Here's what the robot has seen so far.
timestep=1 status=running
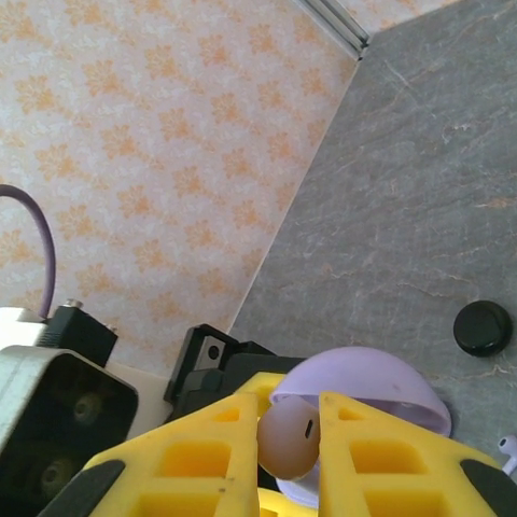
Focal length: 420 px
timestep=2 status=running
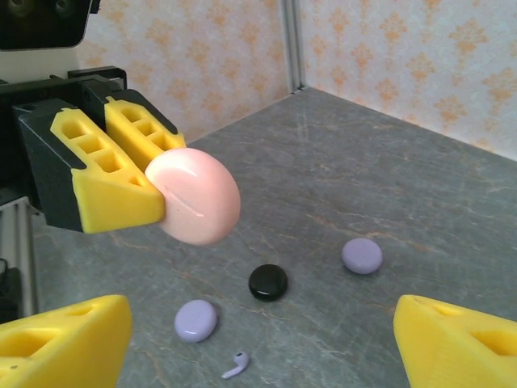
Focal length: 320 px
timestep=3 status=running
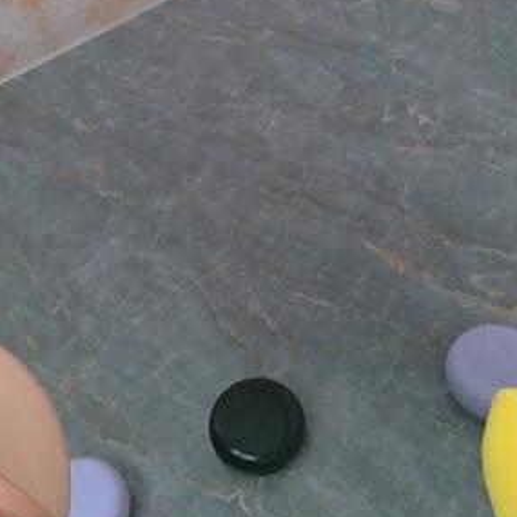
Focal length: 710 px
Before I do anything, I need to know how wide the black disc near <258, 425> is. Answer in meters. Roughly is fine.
0.05
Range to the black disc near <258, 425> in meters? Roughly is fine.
0.35
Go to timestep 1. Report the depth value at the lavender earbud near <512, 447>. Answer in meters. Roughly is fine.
0.31
